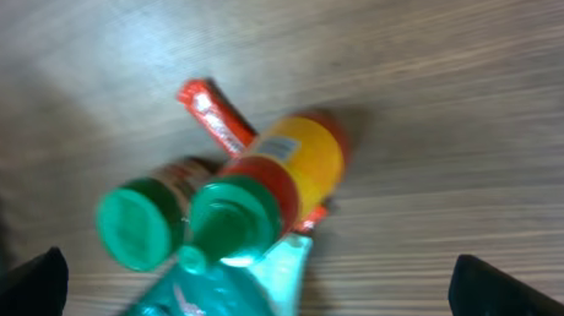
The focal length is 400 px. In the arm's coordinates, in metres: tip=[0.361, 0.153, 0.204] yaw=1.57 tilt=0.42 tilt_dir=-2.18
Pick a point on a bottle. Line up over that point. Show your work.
Bottle: pixel (271, 185)
Going straight down, the gripper lands at: (361, 122)
Gap right in the image ≈ -0.024 m
Gap up in the image ≈ -0.008 m
Image right, in the arm's axes = (cos(yaw), sin(yaw)) = (cos(1.57), sin(1.57)) = (0.001, 1.000)
Image up, in the arm's axes = (-sin(yaw), cos(yaw)) = (-1.000, 0.001)
Move = gap right · image right + gap up · image up = -0.024 · (0.001, 1.000) + (-0.008) · (-1.000, 0.001) = (0.008, -0.024) m
Goal = tip + move = (0.361, 0.153) + (0.008, -0.024) = (0.369, 0.129) m
Length of the move = √(0.008² + (-0.024)²) = 0.025 m
Lined up before the move (within 0.02 m)? 0.025 ≥ 0.02, so no
